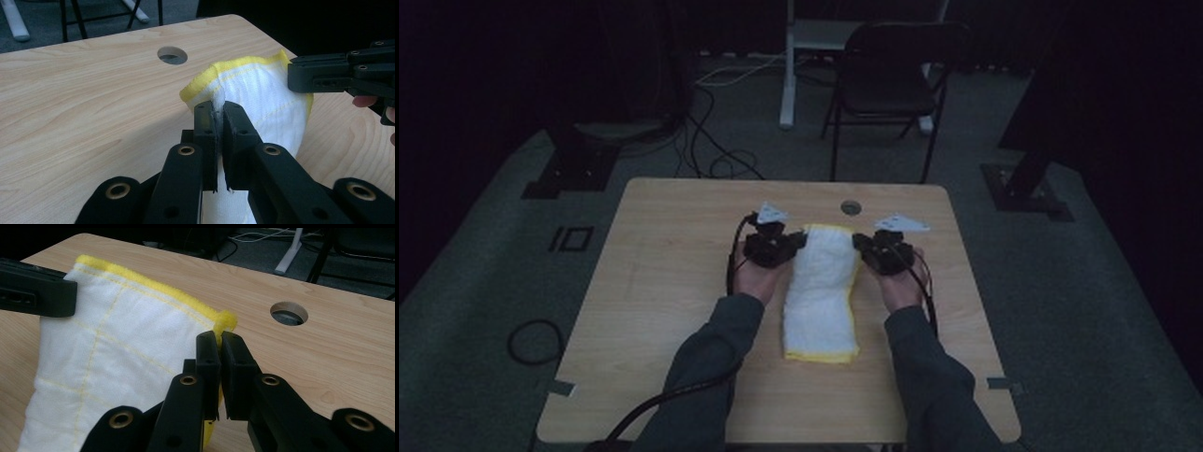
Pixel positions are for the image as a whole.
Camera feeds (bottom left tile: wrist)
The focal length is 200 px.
**What is the distance between pixel (248,323) and the cloth at (140,335), measured point to point? Roughly is fine.**
They're about 19 cm apart.

**What is the distance between pixel (278,375) and pixel (376,272), measured point to point? Roughly is fine.**
They're about 165 cm apart.

**What is the distance between pixel (112,366) and pixel (65,383), measured point to point? Roughly is fine.**
They're about 4 cm apart.

**What is the distance between pixel (381,283) and pixel (235,392), measured point to point? Roughly is fine.**
They're about 134 cm apart.

**Quick one: pixel (381,283) or the cloth at (140,335), which is farther out from the camera?**
It's pixel (381,283).

**camera to pixel (376,272) distance pls
Roughly is fine.**
Approximately 134 cm.

**Pixel (278,375) — depth? Roughly is fine.**
The camera is 22 cm from pixel (278,375).

